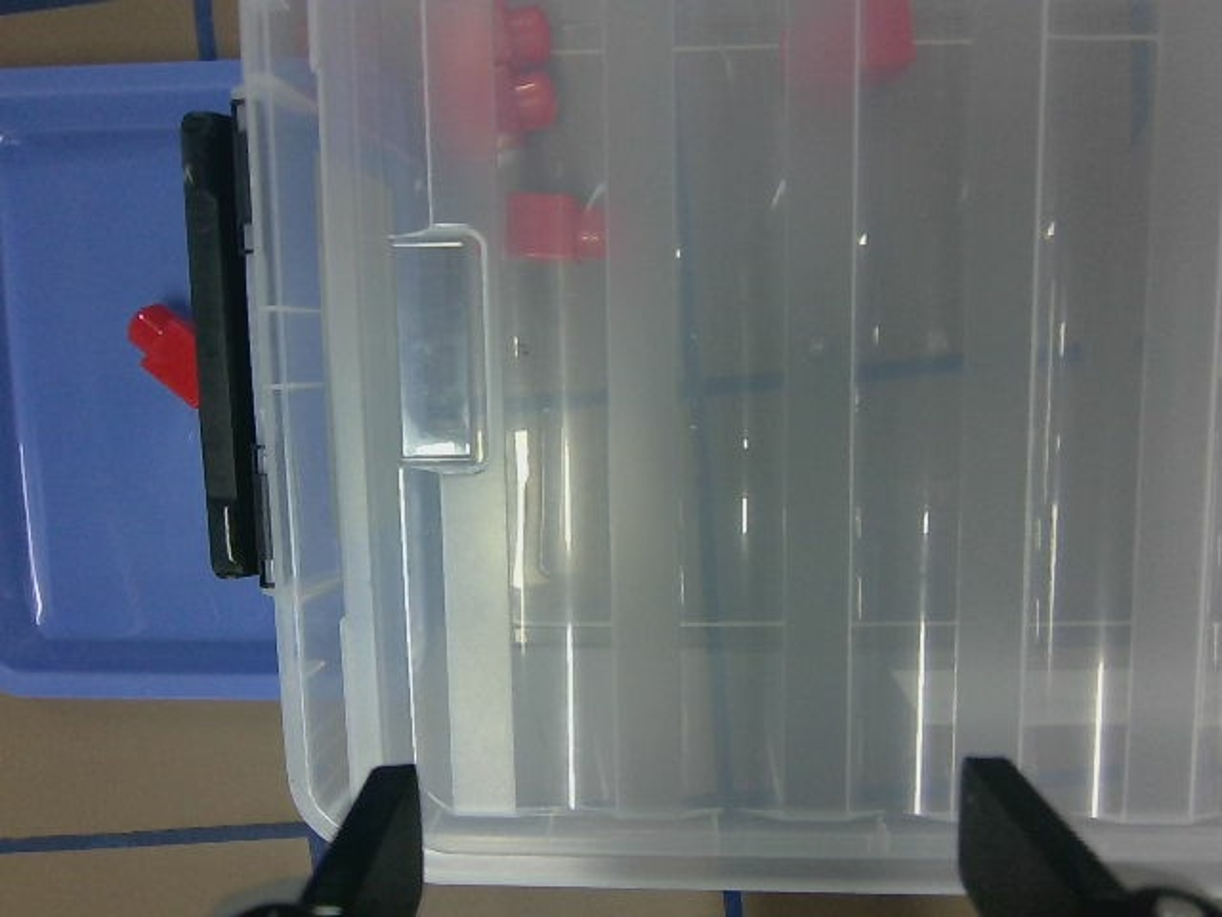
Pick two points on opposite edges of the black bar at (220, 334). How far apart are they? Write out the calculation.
True span ~ 16.9 cm
Edges: (208, 114), (234, 577)
Span in pixels = sqrt((234 - 208)**2 + (577 - 114)**2) = 464 px
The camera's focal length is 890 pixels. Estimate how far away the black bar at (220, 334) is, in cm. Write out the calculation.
Distance = focal length * true span / span in pixels = 890 * 16.9 / 464 = 32.4 cm
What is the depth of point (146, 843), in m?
0.513
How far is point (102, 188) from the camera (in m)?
0.468
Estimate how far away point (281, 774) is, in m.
0.502
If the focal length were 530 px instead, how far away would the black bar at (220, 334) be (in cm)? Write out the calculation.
Distance = focal length * true span / span in pixels = 530 * 16.9 / 464 = 19.3 cm
